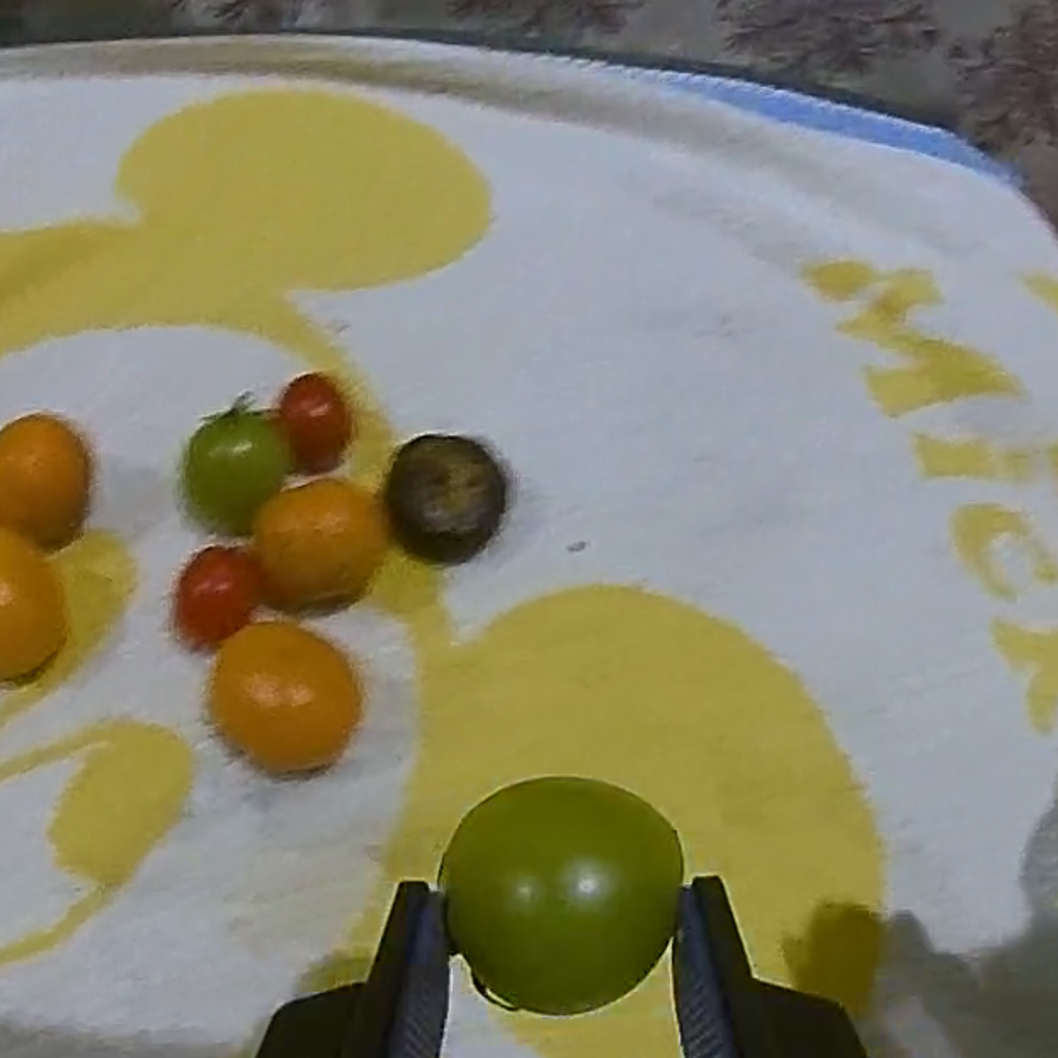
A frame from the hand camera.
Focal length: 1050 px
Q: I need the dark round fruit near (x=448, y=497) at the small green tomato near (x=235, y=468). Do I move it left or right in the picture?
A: left
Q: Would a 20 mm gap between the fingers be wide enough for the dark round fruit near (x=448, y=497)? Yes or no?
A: no
